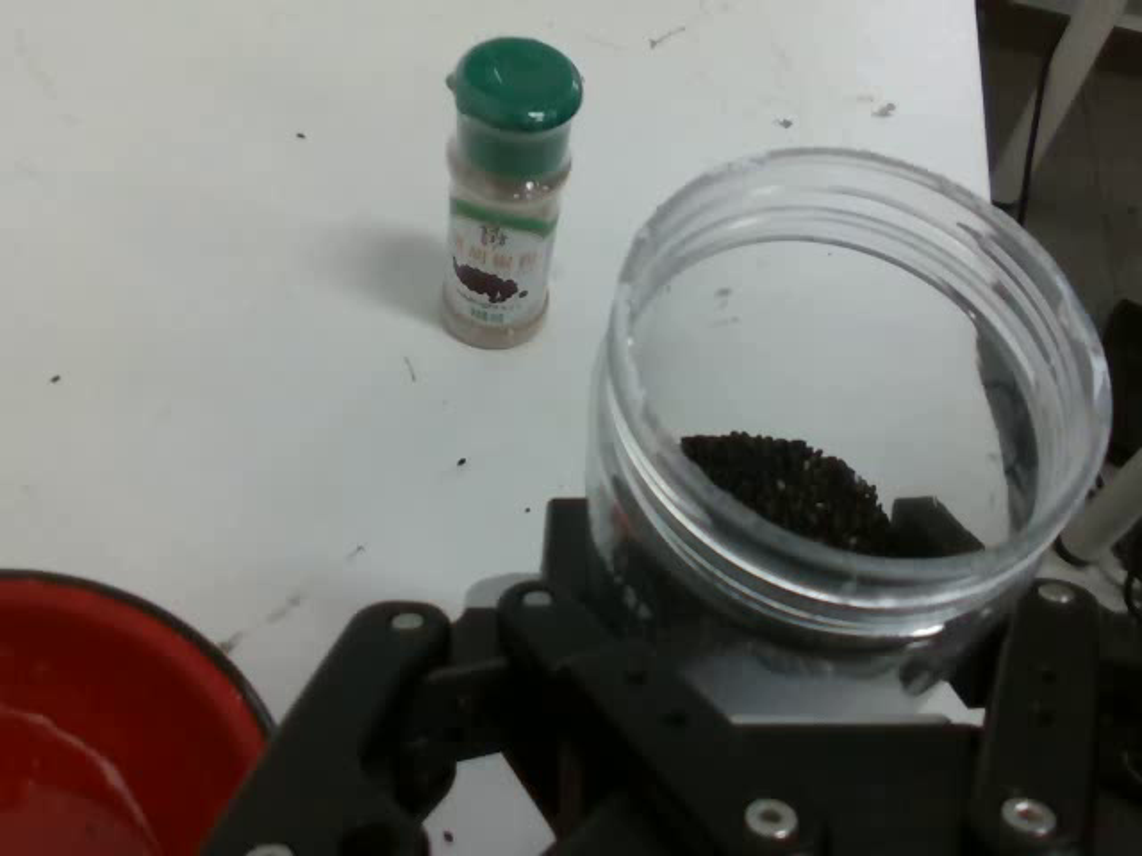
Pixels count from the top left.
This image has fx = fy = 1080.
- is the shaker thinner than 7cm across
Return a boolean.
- True
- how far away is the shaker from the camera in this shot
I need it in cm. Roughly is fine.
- 32cm.
